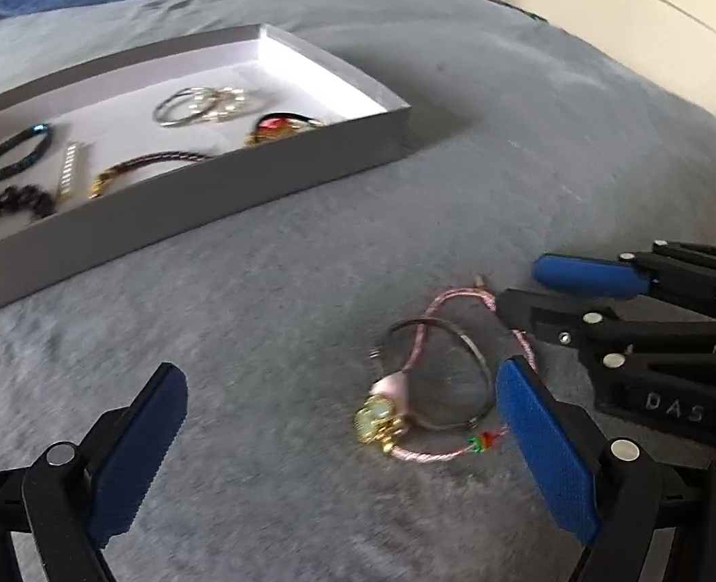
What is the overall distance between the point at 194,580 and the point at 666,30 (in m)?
1.389

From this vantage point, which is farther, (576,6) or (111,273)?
(576,6)

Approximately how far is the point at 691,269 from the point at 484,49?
0.431 m

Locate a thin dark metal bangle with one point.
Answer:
(469, 343)

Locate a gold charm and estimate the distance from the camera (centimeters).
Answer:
[377,423], 13.7 centimeters

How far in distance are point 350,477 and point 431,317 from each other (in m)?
0.076

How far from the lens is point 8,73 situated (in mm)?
303

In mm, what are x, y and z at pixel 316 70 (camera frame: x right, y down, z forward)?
(-30, -163, 281)

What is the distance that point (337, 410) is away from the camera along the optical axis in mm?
143

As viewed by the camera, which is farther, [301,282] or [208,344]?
[301,282]

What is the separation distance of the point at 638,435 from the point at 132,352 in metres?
0.209

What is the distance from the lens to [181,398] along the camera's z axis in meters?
0.104

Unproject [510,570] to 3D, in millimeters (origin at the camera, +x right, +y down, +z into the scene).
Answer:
(50, 92, 109)

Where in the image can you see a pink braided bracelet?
(461, 303)

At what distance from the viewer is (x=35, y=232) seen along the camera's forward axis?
13.0 cm

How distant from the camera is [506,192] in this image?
0.243 metres

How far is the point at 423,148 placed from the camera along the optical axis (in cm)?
26.4

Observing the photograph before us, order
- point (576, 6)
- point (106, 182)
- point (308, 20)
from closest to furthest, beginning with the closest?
point (106, 182)
point (308, 20)
point (576, 6)

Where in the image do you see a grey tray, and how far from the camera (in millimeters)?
[144,214], 162 millimeters

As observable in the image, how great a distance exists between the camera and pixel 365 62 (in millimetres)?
363

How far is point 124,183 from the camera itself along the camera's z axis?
202 mm
